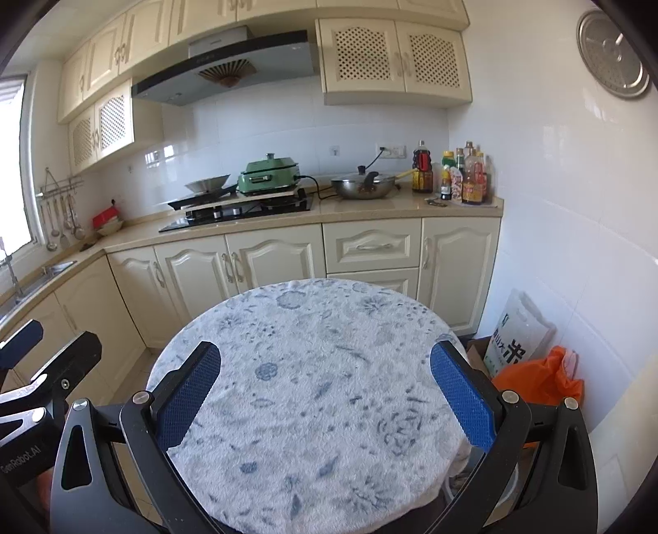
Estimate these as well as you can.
Which object lies further away from the lens, the surface at [271, 148] or the surface at [279, 433]? -> the surface at [271, 148]
Depth reading at the surface at [287, 174] (mm)? A rough figure will do. Say it as you would aloud. -> one thousand twenty millimetres
how far between the surface at [271, 148] and the surface at [313, 138]
Measure in mm. A rough figure will do. Say it as you would aloud. -> two hundred fifty-four millimetres
